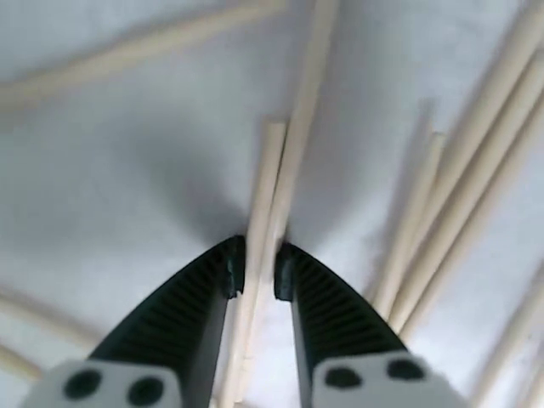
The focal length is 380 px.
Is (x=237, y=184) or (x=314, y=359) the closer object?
(x=314, y=359)

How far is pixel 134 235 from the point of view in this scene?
0.11 metres

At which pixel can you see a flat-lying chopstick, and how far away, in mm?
(263, 186), 106 mm

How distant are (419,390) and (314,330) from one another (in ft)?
0.09

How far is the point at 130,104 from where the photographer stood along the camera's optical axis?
96 mm

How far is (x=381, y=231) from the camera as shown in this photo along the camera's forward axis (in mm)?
113

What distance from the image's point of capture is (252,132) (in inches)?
3.92

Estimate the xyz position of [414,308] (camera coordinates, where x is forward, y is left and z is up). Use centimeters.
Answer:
(12.6, -4.4, -3.4)

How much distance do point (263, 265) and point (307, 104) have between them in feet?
0.17

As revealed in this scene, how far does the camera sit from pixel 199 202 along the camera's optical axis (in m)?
0.11

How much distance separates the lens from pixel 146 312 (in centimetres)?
9.4

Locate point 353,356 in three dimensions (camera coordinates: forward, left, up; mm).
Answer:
(82, -15, -33)

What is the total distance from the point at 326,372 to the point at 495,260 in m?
0.07

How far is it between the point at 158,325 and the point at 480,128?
0.09m

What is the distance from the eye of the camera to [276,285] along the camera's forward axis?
0.12 m

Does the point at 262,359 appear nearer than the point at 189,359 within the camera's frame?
No

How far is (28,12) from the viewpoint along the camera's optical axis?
0.09 metres

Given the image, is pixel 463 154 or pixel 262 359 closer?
pixel 463 154
